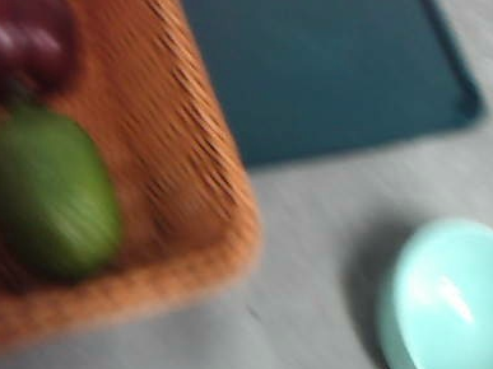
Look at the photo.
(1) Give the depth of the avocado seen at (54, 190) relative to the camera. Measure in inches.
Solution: 9.7 inches
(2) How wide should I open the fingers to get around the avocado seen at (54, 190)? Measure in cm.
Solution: 5.1 centimetres
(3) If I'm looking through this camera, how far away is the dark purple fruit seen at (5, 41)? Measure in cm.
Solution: 26.1 centimetres
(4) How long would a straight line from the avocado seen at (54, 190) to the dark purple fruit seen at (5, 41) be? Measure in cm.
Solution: 7.6 centimetres
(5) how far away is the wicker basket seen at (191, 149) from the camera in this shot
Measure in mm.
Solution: 299 millimetres
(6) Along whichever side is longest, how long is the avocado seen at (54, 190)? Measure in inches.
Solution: 3.1 inches
